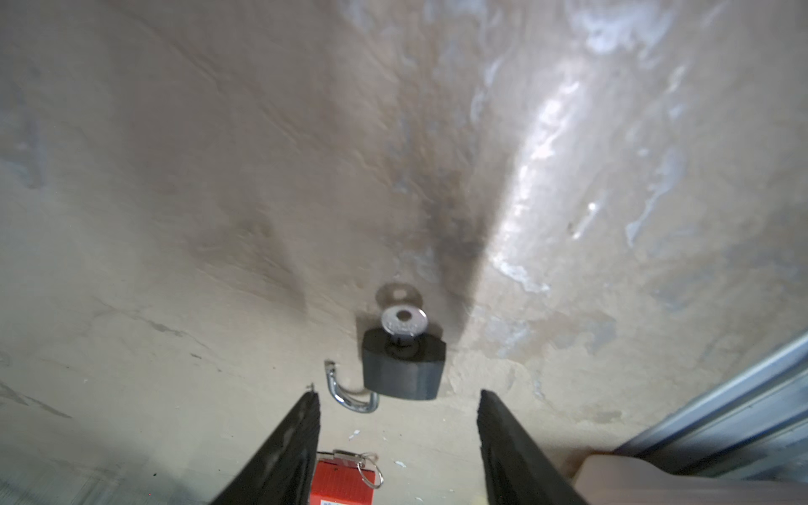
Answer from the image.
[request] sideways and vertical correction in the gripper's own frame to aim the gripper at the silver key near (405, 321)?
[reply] right: 0.3 centimeters and up: 2.1 centimeters
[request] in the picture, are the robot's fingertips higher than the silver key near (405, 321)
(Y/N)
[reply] N
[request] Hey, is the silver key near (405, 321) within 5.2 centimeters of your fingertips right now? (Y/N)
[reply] Y
